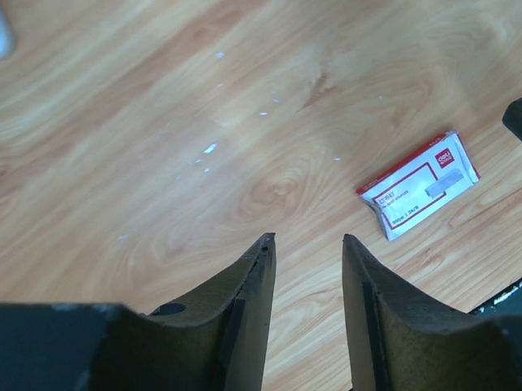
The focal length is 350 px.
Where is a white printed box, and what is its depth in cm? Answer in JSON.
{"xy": [433, 175], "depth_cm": 22.4}
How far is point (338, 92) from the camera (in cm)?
21.4
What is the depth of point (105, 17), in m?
0.187
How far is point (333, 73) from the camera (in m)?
0.210
